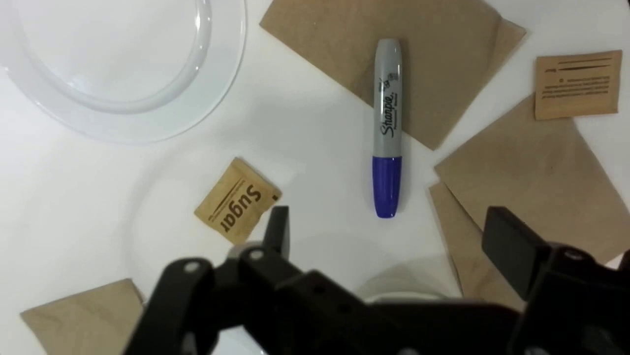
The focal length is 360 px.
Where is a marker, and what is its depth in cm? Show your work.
Pixel: (387, 123)
Edge pixels: (385, 218), (390, 38)
Size in the image = √((390 - 385)² + (218 - 38)²) = 180 px
Real size ≈ 13.7 cm
Distance from the camera = focal length · real size / size in the image = 360 · 13.7 / 180 = 27.4 cm
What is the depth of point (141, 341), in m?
0.081
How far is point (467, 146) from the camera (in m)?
0.289
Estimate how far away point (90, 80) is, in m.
0.274
